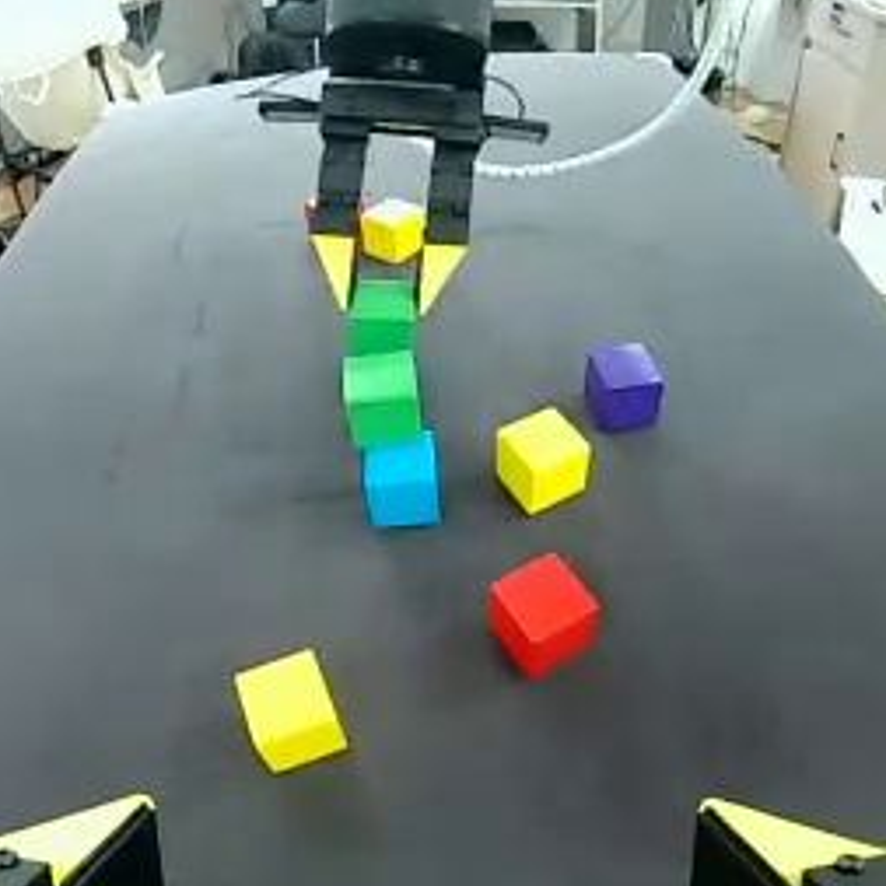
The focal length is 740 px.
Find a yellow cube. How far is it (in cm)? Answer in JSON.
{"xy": [288, 712], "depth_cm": 25.0}
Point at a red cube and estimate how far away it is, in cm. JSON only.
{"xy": [544, 614], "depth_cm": 26.8}
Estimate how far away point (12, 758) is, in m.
0.270
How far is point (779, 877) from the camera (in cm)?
7.7
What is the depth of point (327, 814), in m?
0.256
